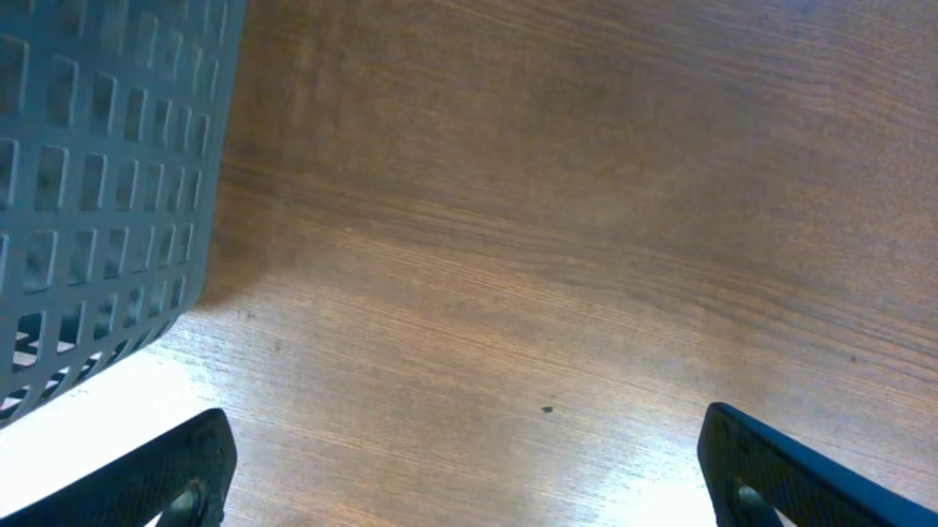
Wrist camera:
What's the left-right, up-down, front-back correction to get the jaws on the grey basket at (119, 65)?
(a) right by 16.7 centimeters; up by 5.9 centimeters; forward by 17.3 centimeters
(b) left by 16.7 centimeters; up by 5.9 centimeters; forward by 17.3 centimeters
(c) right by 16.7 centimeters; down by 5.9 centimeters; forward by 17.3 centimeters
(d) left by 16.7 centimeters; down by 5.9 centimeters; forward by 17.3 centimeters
b
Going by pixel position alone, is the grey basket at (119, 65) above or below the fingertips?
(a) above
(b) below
a
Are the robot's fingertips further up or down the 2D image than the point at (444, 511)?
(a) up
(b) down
a
